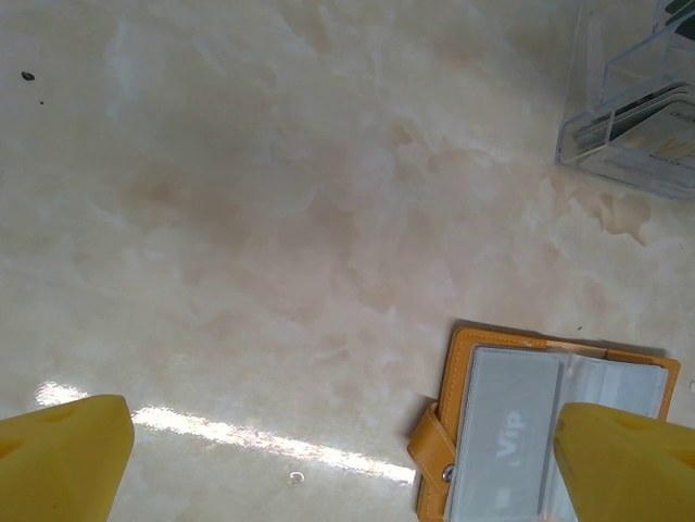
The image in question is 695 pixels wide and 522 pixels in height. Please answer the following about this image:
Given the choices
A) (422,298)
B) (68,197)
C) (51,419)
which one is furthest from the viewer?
(422,298)

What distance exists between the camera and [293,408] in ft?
0.653

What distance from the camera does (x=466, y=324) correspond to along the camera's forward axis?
0.730 ft

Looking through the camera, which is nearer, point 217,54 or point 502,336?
point 217,54

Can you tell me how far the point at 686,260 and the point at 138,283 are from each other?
314 mm

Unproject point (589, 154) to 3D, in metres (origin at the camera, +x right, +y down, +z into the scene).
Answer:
(0.129, -0.057, 0.220)

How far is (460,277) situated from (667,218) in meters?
0.147

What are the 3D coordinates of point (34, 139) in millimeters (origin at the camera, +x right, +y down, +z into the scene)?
(-118, -48, 162)

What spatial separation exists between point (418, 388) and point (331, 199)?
0.105m

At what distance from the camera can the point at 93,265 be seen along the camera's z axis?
0.562ft

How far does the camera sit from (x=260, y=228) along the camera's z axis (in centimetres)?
18.9

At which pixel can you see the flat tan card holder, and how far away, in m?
[543,436], 0.230 m

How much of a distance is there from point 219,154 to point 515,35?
6.43 inches

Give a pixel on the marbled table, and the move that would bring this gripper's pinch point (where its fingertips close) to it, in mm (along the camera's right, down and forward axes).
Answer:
[273, 218], offset (-31, -55, 97)

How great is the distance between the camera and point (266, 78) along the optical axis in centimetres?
18.5

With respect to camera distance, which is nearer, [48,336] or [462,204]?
[48,336]

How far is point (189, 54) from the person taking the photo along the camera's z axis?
17.6 centimetres

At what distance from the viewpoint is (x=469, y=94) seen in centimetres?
21.4

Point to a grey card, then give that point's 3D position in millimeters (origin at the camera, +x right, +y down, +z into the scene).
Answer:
(505, 430), at (87, 87, 222)

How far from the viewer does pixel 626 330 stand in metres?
0.255
